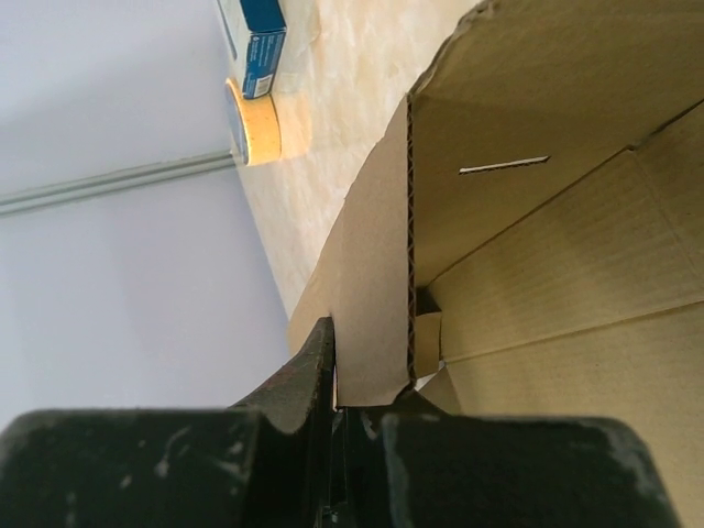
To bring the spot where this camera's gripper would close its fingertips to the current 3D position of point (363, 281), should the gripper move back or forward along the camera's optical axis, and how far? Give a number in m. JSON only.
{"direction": "back", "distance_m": 0.043}

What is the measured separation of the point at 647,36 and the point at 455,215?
0.080 metres

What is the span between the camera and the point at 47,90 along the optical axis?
1.964ft

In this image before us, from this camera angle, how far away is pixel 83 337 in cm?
77.0

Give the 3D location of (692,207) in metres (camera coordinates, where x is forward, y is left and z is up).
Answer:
(0.116, -0.093, 0.016)

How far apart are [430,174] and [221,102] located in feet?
2.400

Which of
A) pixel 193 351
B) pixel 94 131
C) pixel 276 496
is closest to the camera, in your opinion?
pixel 276 496

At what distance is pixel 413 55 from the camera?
0.216 metres

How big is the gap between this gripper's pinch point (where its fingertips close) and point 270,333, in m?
0.730

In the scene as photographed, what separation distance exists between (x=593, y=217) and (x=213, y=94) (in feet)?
2.357

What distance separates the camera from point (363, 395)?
85mm

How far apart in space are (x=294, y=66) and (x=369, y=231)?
332 mm

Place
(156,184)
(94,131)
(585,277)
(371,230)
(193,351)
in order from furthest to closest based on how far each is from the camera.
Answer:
(156,184) > (193,351) > (94,131) > (585,277) > (371,230)

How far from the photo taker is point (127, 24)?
21.52 inches

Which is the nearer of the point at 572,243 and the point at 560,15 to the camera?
the point at 560,15

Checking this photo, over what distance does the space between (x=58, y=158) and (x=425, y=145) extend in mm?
838

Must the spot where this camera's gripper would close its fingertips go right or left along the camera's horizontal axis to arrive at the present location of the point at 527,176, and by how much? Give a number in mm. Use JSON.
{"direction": "right", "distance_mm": 59}

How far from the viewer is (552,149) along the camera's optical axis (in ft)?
0.396

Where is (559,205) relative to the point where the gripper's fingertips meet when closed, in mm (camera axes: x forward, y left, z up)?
(8, -80, 43)

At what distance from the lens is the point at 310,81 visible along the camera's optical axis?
1.173 ft

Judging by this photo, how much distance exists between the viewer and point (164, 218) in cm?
86.3

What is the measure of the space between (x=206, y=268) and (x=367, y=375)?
32.27 inches

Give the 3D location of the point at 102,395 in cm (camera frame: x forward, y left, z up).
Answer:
(75.4, 44.0, -22.6)

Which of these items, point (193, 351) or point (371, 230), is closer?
point (371, 230)

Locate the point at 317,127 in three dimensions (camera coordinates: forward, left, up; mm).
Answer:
(375, 30, 122)

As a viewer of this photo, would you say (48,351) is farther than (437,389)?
Yes

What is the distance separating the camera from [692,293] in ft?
0.402
